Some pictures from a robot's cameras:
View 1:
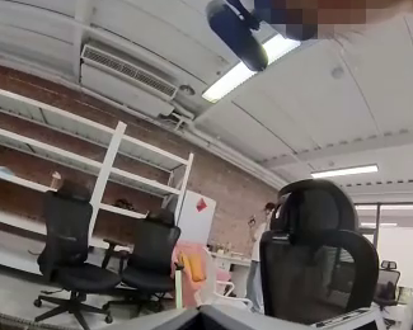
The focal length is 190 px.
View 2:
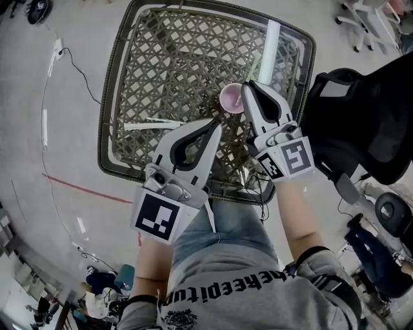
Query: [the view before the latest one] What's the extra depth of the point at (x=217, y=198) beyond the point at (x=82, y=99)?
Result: 0.83 meters
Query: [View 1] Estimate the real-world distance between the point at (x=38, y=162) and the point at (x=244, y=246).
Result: 3.41 meters
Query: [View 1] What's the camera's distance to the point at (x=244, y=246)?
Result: 3.25 meters
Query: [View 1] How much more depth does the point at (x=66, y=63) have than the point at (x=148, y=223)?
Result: 0.37 meters
